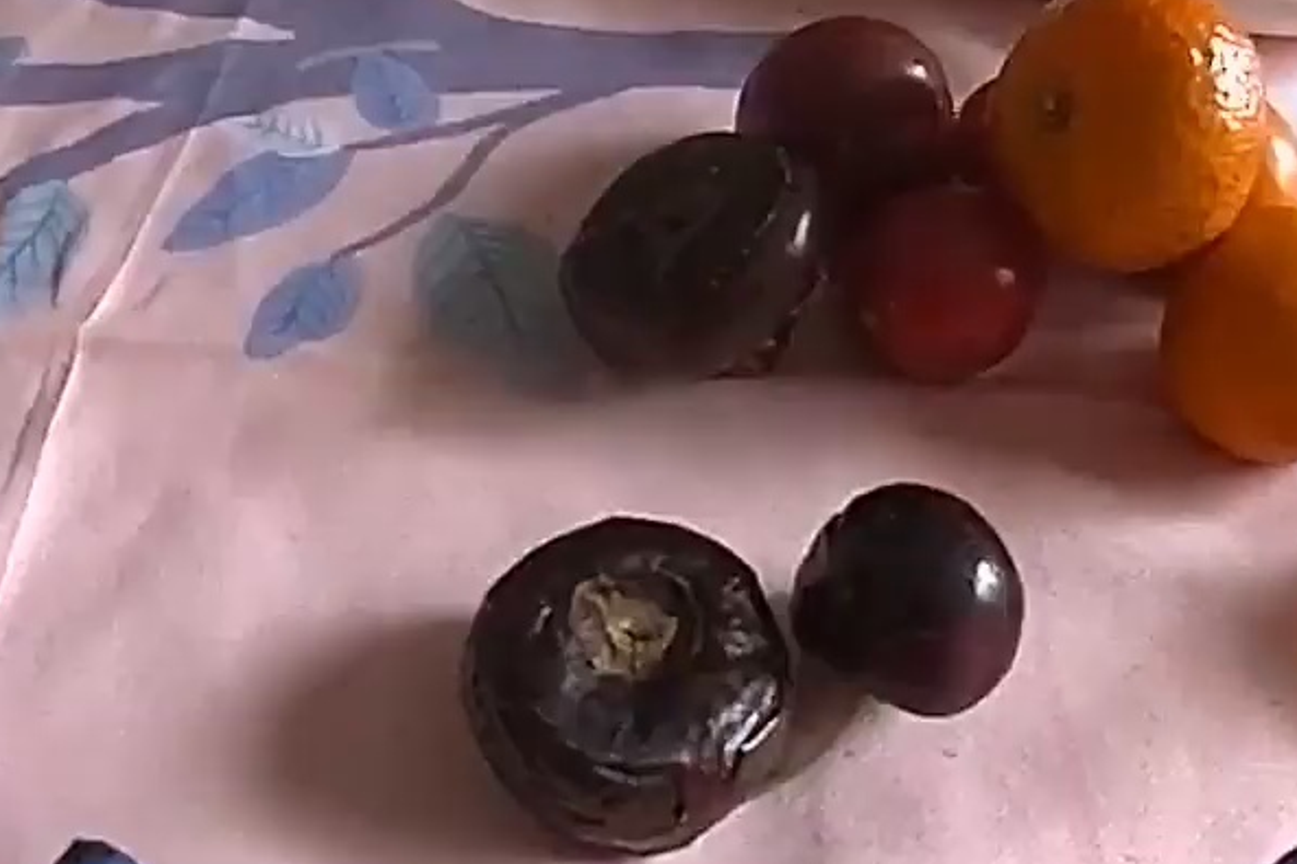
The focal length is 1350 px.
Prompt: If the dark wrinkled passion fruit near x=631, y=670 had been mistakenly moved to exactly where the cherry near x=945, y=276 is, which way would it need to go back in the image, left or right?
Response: left

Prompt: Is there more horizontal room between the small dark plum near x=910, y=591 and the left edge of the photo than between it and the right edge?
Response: yes

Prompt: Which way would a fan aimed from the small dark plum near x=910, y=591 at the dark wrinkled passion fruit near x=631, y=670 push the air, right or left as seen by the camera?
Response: left

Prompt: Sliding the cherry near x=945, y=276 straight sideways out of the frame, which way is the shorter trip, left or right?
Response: right

